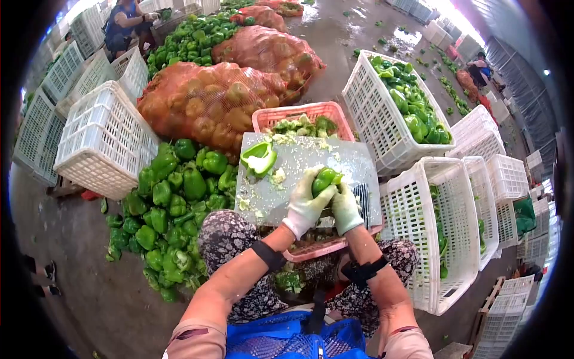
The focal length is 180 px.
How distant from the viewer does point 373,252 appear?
0.310m

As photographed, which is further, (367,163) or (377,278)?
(367,163)

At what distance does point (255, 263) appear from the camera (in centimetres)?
29.9

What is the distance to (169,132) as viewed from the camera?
0.645 metres

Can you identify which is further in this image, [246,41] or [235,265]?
[246,41]

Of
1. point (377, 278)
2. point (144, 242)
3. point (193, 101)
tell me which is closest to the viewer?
point (377, 278)

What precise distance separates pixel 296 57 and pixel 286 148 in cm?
55.2

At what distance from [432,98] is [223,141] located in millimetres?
963

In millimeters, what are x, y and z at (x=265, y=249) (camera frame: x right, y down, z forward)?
(-43, 140, 315)

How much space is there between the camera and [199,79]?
60.9 cm

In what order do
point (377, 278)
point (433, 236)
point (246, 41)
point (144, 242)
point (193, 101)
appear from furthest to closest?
point (246, 41)
point (193, 101)
point (144, 242)
point (433, 236)
point (377, 278)

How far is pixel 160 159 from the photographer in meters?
0.607

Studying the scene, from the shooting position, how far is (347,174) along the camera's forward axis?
22.78 inches

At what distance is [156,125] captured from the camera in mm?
634

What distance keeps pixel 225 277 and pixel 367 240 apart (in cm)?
27.4

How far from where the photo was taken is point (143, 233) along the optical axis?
0.509 metres

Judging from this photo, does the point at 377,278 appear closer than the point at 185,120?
Yes

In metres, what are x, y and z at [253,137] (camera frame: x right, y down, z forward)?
(-0.116, -0.116, 0.582)

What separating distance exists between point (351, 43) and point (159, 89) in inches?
62.57

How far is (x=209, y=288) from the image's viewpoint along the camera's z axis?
252 millimetres

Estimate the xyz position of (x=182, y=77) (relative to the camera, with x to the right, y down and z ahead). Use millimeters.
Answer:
(-489, -437, 654)

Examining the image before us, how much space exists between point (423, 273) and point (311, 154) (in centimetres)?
54.5

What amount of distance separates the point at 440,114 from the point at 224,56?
119.2 centimetres
